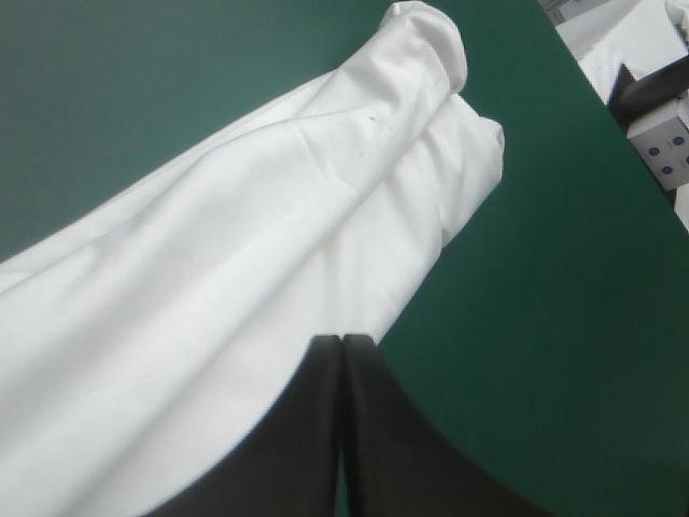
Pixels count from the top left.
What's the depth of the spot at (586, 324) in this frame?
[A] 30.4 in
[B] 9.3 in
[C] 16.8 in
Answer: C
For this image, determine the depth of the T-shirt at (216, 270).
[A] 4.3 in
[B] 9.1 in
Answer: B
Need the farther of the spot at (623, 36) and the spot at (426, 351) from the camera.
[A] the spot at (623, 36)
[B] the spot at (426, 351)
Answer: A
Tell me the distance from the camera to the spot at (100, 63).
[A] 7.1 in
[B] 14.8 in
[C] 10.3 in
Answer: C
